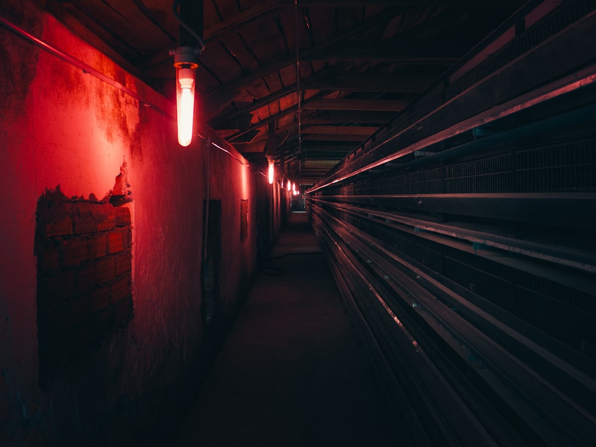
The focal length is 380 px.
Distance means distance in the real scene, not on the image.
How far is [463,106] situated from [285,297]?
16.6ft

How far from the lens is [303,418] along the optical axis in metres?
3.01

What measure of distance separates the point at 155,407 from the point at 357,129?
6.24 m

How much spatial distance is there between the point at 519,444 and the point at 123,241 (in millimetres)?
1973

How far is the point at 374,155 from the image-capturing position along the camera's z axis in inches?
145

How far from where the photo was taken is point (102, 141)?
184 centimetres

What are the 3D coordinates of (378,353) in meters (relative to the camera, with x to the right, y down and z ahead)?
(0.71, 1.15, 3.36)

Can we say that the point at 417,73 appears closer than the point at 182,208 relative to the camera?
No

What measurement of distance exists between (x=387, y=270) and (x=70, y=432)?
2486 millimetres

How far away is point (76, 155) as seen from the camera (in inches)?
64.0

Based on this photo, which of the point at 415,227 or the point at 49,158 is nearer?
the point at 49,158

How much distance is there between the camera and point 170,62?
109 inches

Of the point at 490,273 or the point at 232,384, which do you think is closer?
the point at 490,273

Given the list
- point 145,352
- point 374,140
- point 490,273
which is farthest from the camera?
point 374,140

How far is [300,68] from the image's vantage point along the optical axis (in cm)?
426

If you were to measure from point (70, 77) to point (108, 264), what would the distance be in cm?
86

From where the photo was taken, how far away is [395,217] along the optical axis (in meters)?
3.08

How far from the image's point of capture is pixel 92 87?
1749 millimetres

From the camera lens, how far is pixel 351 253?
216 inches

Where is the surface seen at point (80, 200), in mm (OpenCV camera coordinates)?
(-941, -99, 1642)

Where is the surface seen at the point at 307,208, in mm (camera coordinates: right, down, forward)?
(777, -1278, 31984)

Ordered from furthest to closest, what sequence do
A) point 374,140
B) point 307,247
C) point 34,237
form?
point 307,247
point 374,140
point 34,237

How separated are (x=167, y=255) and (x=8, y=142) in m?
1.51
